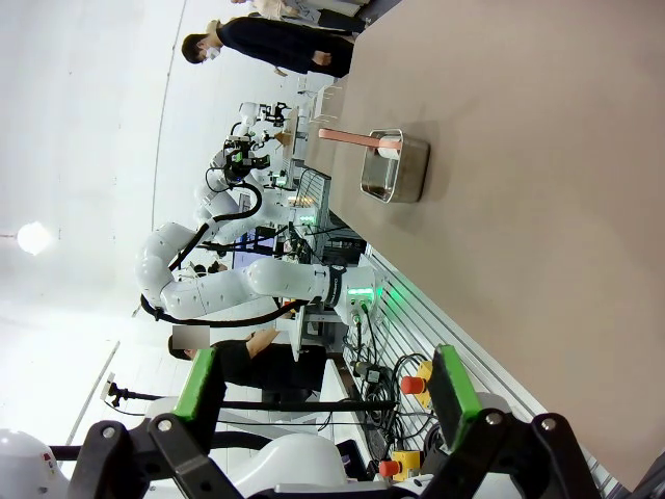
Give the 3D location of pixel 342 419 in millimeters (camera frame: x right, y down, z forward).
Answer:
(30, 569, 1233)

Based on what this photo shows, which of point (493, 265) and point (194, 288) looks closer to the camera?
point (493, 265)

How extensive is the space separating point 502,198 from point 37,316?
205.17 inches

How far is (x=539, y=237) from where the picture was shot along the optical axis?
35.3 cm

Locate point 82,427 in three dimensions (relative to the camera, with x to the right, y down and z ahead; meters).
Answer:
(-2.200, 1.500, 2.533)

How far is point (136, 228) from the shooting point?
13.445 feet

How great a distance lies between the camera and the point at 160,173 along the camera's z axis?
3986 millimetres

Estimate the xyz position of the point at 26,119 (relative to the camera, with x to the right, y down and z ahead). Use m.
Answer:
(-3.857, -1.726, 3.352)

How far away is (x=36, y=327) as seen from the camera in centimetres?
349.4

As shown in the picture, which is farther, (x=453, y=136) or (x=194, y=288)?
(x=194, y=288)

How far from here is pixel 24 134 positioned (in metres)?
3.393

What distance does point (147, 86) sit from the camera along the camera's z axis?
11.974 feet

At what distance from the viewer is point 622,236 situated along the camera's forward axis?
0.250m

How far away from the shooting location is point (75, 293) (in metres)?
4.093

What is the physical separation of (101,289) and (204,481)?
5.058 m

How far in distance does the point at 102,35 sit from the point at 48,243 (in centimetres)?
267.7

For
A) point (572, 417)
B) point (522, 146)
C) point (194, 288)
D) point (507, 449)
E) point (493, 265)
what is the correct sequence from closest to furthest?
point (507, 449) → point (572, 417) → point (522, 146) → point (493, 265) → point (194, 288)

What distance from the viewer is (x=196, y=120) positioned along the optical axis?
3.913m

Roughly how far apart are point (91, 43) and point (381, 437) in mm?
4907

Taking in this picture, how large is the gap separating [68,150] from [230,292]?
13.498 feet

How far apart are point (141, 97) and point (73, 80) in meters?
1.005

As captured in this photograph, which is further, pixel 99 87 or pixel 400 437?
pixel 99 87

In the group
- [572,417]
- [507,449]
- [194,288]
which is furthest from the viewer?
[194,288]
